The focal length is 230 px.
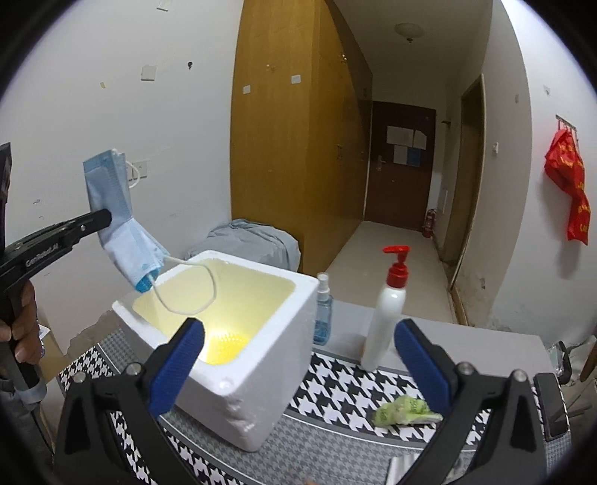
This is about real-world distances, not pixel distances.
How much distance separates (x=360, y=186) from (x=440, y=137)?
5.337ft

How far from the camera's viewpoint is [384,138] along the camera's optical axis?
3.14m

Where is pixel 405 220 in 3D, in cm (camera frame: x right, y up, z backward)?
(176.7, 55.7, -348.5)

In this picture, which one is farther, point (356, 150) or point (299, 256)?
point (356, 150)

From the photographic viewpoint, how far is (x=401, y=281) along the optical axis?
0.887ft

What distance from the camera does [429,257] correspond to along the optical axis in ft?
8.30

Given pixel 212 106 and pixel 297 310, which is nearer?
pixel 297 310

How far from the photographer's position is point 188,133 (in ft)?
3.57

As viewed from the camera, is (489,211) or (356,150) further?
(356,150)

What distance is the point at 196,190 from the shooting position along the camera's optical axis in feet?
4.21

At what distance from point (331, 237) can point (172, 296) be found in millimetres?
1963

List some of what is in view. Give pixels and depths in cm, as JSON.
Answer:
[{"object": "white foam box", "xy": [261, 373], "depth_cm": 16.0}, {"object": "houndstooth tabletop", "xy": [335, 384], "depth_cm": 29.8}, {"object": "blue mask", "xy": [111, 208], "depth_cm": 17.2}]

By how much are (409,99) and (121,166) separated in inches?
155.46

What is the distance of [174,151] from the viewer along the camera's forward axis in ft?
3.43

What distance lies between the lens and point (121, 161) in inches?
6.32

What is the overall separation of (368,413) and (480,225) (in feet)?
5.87

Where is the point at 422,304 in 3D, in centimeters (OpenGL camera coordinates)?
(103.5, -42.9, -168.5)

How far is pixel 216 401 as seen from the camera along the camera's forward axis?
0.13m
